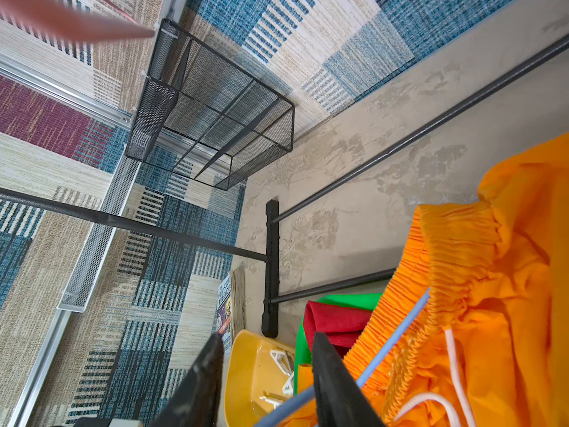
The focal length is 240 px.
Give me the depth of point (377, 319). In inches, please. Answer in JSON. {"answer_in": 8.2}
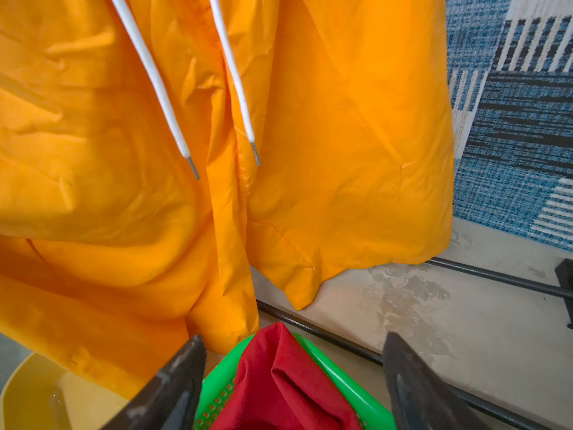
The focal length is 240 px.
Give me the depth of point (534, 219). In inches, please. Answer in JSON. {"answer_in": 16.9}
